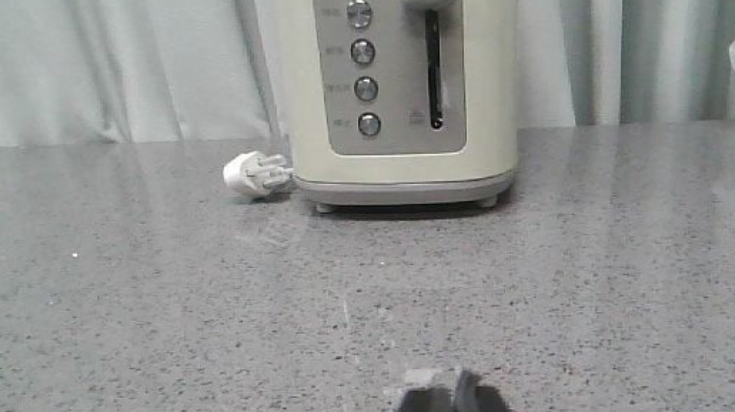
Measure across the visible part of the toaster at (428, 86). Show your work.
Real span ≈ 13.8 cm
Endpoints: (284, 86), (514, 86)
Span in the image = 514 - 284 = 230 px
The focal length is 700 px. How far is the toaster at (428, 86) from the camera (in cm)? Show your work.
Distance = focal length * real span / span in the image = 700 * 13.8 / 230 = 42.0 cm
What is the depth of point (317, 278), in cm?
37.1
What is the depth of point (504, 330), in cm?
31.3
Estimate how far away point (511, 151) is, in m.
0.445
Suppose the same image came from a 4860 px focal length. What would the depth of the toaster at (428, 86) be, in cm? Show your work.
Distance = focal length * real span / span in the image = 4860 * 13.8 / 230 = 291.6 cm
